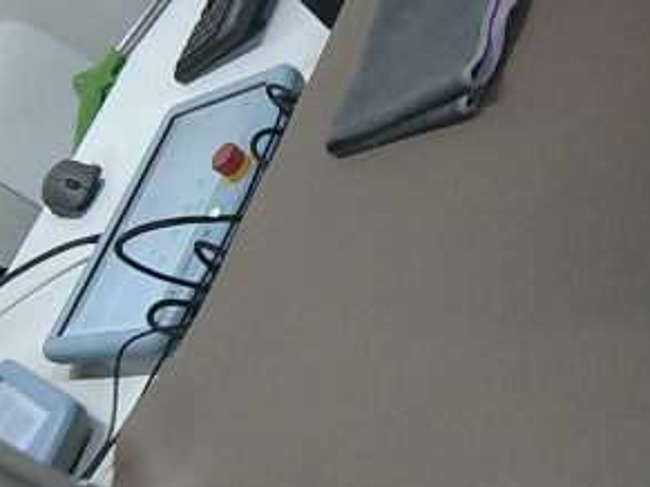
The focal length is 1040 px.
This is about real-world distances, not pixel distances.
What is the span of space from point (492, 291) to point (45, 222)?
97.9 cm

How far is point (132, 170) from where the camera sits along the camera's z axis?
1.201 meters

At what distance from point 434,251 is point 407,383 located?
0.248 ft

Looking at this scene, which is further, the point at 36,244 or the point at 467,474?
the point at 36,244

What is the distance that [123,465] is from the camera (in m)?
0.601

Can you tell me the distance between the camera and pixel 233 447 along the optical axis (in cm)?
53.0

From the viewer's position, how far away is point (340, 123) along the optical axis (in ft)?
2.057

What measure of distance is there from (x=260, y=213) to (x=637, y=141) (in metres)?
0.282

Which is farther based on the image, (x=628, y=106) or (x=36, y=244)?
(x=36, y=244)

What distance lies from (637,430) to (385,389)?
142 mm

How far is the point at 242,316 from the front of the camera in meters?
0.604

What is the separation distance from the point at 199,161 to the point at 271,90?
0.188 metres

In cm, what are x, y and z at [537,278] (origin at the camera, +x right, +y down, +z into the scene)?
(9.1, 1.5, 44.0)

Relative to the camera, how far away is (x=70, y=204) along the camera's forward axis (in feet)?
4.124

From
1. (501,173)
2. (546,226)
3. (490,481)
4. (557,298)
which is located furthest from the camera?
(501,173)

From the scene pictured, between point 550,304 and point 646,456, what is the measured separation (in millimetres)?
95

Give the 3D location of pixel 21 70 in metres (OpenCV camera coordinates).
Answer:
(-0.577, -0.328, 2.091)

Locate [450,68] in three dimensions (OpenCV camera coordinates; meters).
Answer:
(0.068, -0.095, 0.571)

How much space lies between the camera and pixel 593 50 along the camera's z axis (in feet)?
1.671

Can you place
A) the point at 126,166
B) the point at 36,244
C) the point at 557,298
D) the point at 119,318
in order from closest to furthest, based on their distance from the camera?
the point at 557,298 → the point at 119,318 → the point at 126,166 → the point at 36,244

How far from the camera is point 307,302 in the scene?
0.562 metres

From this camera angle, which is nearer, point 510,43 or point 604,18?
point 604,18

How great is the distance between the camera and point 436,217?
0.522 metres
